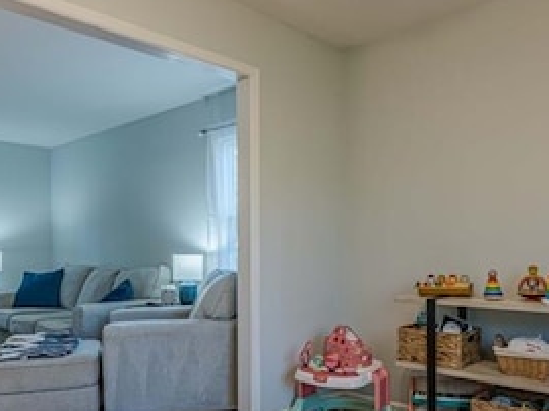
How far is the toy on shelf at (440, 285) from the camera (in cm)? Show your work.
Edges: (415, 286), (473, 284)
Real size ≈ 31.3 cm
Size in pixels = √((473 − 415)² + (286 − 284)²) = 58 px
Focal length ≈ 530 px
Distance from the camera = focal length × real size ÷ size in pixels = 530 × 31.3 ÷ 58 = 286.0 cm
